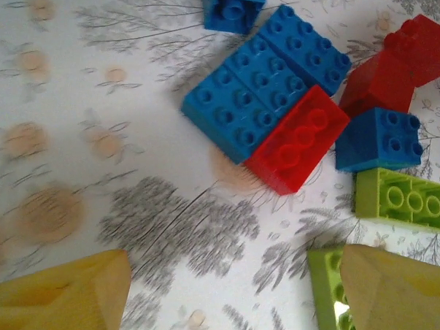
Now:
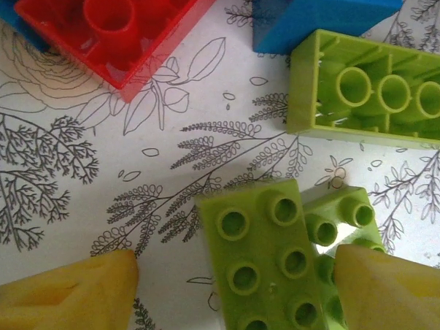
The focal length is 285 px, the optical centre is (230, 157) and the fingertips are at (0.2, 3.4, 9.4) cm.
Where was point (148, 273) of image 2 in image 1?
[281, 297]
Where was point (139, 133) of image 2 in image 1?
[280, 212]
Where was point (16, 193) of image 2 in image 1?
[219, 241]
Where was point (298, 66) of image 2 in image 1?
[364, 182]
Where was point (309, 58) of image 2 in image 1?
[372, 180]
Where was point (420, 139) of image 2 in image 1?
[427, 227]
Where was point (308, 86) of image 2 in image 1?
[372, 195]
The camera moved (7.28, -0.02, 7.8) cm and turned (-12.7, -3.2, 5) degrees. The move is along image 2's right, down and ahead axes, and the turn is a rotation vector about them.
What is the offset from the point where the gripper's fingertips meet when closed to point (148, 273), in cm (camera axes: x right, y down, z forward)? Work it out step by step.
Same point in image 1: (281, 297)
Lens distortion: small
Without the rotation = (281, 297) rotated by (12.7, 3.2, -5) degrees = (302, 221)
Shift in x = 302 - 148 = 154 px
Pixels from centre = 302 - 230 = 72 px
Depth = (focal length · move right - pixels from centre · move ahead) / shift = (285 · 7.28 - 72 · 7.8) / 154 = (2074.8 - 561.6) / 154 = 1513.2 / 154 = 9.8 cm
Right of the camera = (x - centre x) · depth / focal length = (148 - 230) · 9.8 / 285 = -2.8 cm
Down from the camera = (y - centre y) · depth / focal length = (273 - 157) · 9.8 / 285 = 4.0 cm
Offset = (right, down, depth) - fingertips = (-2.8, 4.0, 9.8) - (0.2, 3.4, 9.4) = (-3.0, 0.6, 0.4) cm
Between the fingers? maybe
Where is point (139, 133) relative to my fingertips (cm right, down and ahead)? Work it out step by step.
Same point in image 1: (280, 212)
Lens distortion: small
Without the rotation = (280, 212) rotated by (12.7, 3.2, -5) degrees = (298, 143)
Shift in x = 298 - 139 = 159 px
Pixels from centre = 298 - 230 = 68 px
Depth = (focal length · move right - pixels from centre · move ahead) / shift = (285 · 7.28 - 68 · 7.8) / 159 = (2074.8 - 530.4) / 159 = 1544.4 / 159 = 9.7 cm
Right of the camera = (x - centre x) · depth / focal length = (139 - 230) · 9.7 / 285 = -3.1 cm
Down from the camera = (y - centre y) · depth / focal length = (133 - 157) · 9.7 / 285 = -0.8 cm
Offset = (right, down, depth) - fingertips = (-3.1, -0.8, 9.7) - (0.2, 3.4, 9.4) = (-3.3, -4.2, 0.3) cm
Between the fingers? no
